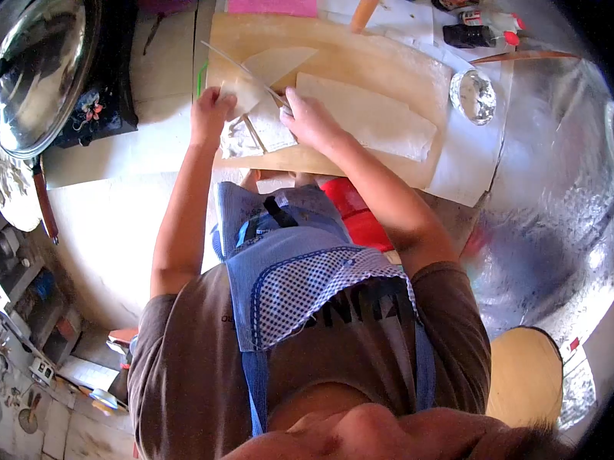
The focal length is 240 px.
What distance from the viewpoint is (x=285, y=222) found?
1.660 feet

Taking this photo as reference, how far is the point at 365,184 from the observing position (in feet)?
1.129

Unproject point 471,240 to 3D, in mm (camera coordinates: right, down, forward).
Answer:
(616, 30, 722)

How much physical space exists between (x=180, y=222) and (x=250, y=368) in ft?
0.786

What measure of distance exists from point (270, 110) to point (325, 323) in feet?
1.334

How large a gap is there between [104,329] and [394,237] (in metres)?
2.488

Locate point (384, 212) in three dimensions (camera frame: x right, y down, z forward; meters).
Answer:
(0.117, -0.026, 0.342)

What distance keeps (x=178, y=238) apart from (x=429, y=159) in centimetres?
60.1

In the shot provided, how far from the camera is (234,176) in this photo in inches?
50.48

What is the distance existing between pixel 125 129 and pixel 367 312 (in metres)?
0.585

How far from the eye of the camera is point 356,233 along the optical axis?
2.473ft

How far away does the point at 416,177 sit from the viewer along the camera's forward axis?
1.900 feet

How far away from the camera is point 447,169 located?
1.876 ft

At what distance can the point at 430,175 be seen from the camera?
22.75 inches

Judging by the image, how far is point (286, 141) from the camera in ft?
1.560

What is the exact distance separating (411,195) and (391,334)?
0.207 m

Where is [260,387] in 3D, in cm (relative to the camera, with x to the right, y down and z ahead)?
(-3.4, 12.7, 15.8)

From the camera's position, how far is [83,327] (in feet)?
4.594
